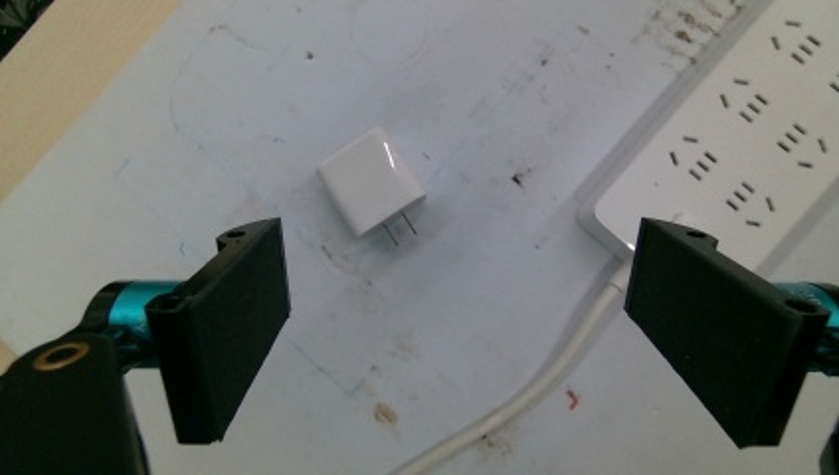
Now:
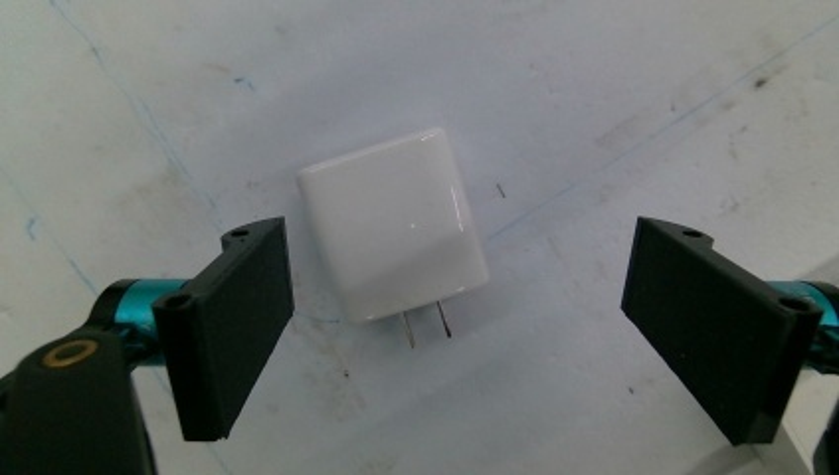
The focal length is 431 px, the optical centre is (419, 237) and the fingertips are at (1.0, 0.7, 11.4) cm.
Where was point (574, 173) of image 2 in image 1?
[462, 135]
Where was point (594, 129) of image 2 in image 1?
[465, 110]
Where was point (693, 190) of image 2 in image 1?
[530, 125]
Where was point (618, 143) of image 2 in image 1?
[480, 113]
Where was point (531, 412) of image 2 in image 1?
[482, 276]
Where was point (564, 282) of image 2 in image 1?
[476, 195]
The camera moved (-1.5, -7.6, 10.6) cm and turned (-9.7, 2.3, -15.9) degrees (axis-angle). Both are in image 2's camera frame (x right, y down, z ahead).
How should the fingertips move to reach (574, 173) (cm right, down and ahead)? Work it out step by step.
In image 1: (462, 135)
Lens distortion: small
With the camera's turn undone = (462, 135) rotated by (9.7, -2.3, 15.9) degrees = (485, 70)
Parallax in y = 70 - 173 = -103 px
Pixels from centre = 70 - 237 = -167 px
Depth = (focal length * move down - pixels from centre * move ahead) / parallax = (431 * (-7.6) - (-167) * 10.6) / (-103) = (-3275.6 - (-1770.2)) / (-103) = -1505.4 / (-103) = 14.6 cm
Right of the camera = (x - centre x) * depth / focal length = (574 - 419) * 14.6 / 431 = 5.3 cm
Down from the camera = (y - centre y) * depth / focal length = (173 - 237) * 14.6 / 431 = -2.2 cm
From the fingertips = (right, down, depth) - fingertips = (5.3, -2.2, 14.6) - (1.0, 0.7, 11.4) = (4.3, -2.9, 3.2) cm
Between the fingers? no
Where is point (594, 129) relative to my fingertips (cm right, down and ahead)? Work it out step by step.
In image 1: (465, 110)
Lens distortion: small
With the camera's turn undone = (465, 110) rotated by (9.7, -2.3, 15.9) degrees = (496, 44)
Parallax in x = 496 - 594 = -98 px
Pixels from centre = 496 - 419 = 77 px
Depth = (focal length * move right - pixels from centre * move ahead) / parallax = (431 * (-1.5) - 77 * 10.6) / (-98) = (-646.5 - 816.2) / (-98) = -1462.7 / (-98) = 14.9 cm
Right of the camera = (x - centre x) * depth / focal length = (594 - 419) * 14.9 / 431 = 6.0 cm
Down from the camera = (y - centre y) * depth / focal length = (129 - 237) * 14.9 / 431 = -3.7 cm
From the fingertips = (right, down, depth) - fingertips = (6.0, -3.7, 14.9) - (1.0, 0.7, 11.4) = (5.0, -4.4, 3.5) cm
Between the fingers? no
